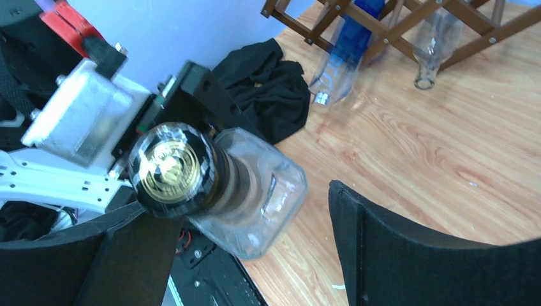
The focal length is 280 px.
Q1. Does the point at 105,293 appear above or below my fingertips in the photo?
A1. In the photo, the point at 105,293 is below the fingertips.

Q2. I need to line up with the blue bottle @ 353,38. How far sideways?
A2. About 16.2cm right, I think.

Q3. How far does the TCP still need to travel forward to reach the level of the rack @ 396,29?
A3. Close to 37.2cm.

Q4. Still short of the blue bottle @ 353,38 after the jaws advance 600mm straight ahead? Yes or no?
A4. no

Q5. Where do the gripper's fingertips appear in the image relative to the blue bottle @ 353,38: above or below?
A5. In the image, the gripper's fingertips are below the blue bottle @ 353,38.

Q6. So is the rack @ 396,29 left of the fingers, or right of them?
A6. Right, as far as I can tell.

